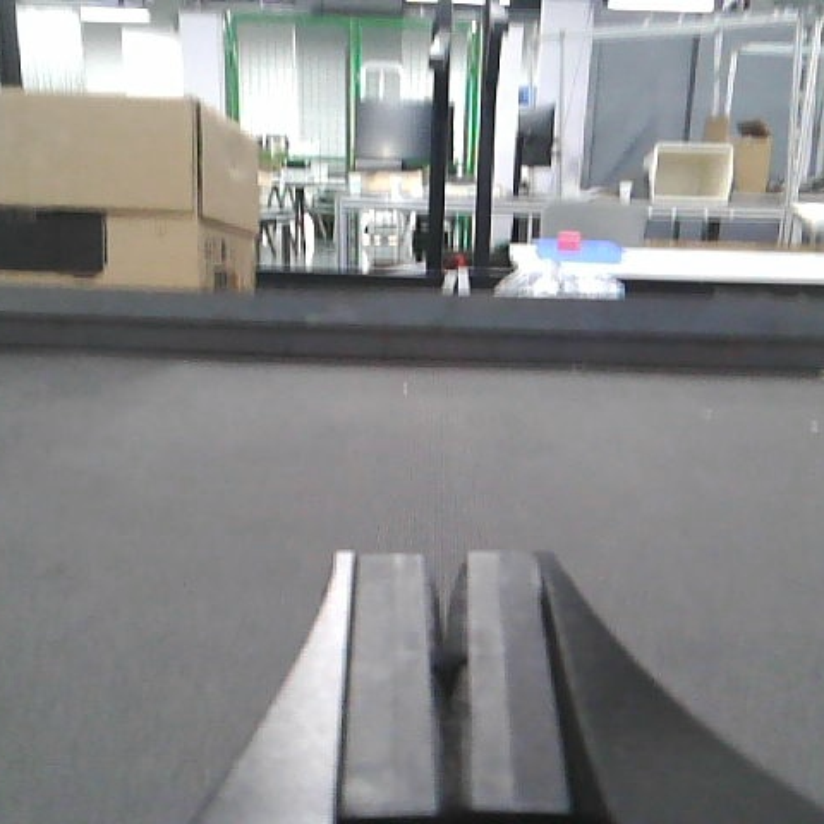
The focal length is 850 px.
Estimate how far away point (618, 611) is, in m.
0.467
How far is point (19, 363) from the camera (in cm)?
91.8
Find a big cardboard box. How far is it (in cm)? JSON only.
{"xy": [84, 189], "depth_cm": 94.4}
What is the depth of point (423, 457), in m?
0.689
